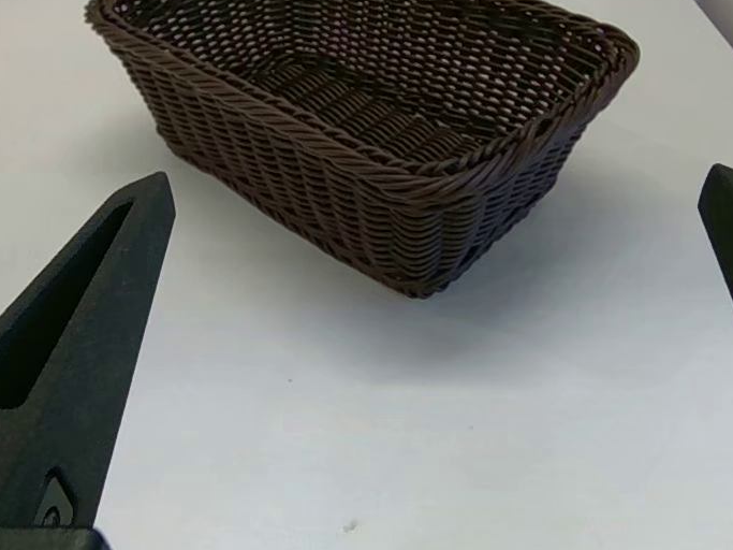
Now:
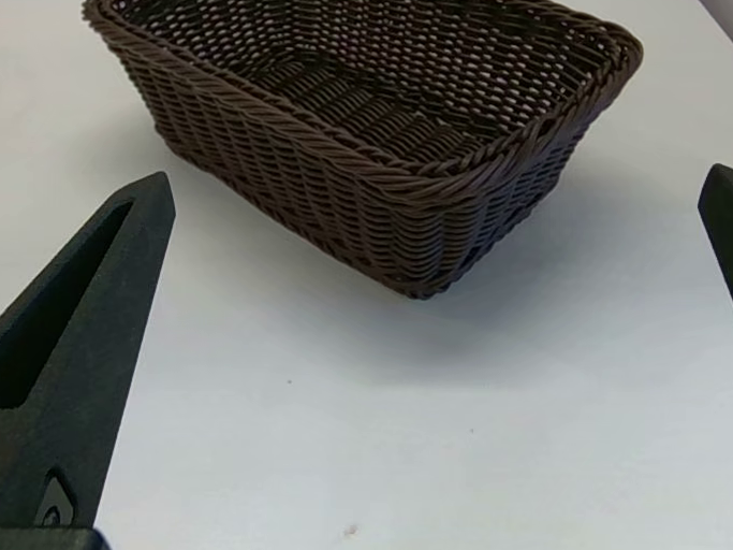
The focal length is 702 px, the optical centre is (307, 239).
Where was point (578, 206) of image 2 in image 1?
[577, 206]
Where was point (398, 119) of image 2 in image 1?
[397, 121]
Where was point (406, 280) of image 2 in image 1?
[405, 280]
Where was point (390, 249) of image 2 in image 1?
[389, 248]
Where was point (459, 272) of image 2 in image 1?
[458, 271]
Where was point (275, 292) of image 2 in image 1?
[275, 292]
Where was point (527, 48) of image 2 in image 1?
[525, 50]
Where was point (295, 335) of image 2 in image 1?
[296, 334]
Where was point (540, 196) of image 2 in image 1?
[538, 195]
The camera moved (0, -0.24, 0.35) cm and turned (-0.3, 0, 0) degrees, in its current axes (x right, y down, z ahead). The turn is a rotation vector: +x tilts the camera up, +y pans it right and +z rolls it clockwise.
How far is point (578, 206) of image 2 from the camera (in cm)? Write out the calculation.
In image 1: (577, 206)
Lens distortion: small
Corrected for the turn = (577, 206) rotated by (0.3, 0, 0) degrees = (577, 202)
Shift in y = 202 - 206 = -4 px, too small to triangulate
Depth by eye ~ 44.2 cm
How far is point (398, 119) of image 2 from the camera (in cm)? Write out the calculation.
In image 1: (397, 121)
Lens distortion: small
Corrected for the turn = (397, 121) rotated by (0.3, 0, 0) degrees = (397, 117)
Shift in y = 117 - 119 = -2 px, too small to triangulate
Depth by eye ~ 50.0 cm
